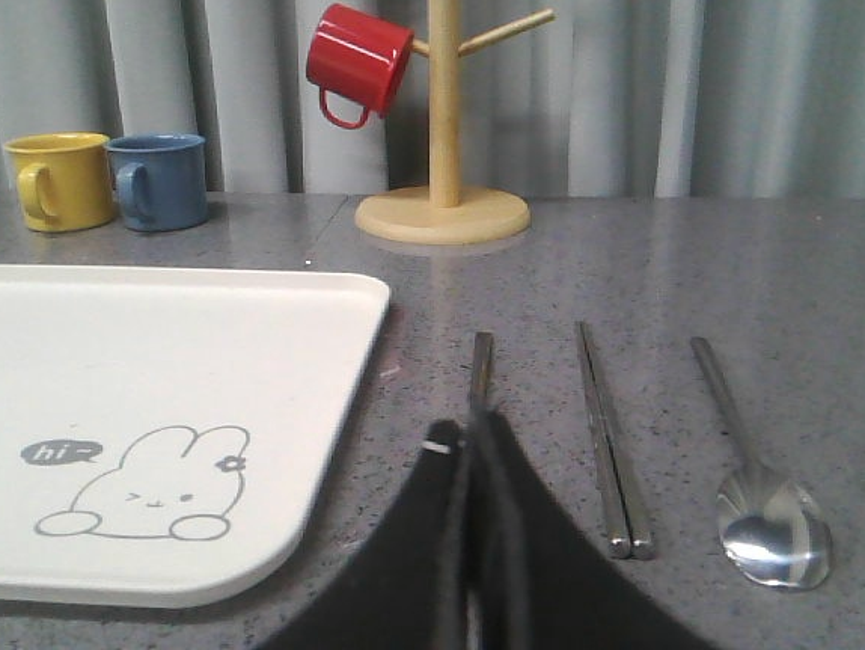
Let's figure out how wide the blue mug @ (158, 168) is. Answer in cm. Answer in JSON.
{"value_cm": 6.9}
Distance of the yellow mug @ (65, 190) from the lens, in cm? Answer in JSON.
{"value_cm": 59.1}
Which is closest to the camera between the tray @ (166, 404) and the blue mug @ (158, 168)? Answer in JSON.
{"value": "tray"}
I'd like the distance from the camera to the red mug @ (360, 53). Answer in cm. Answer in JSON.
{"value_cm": 58.2}
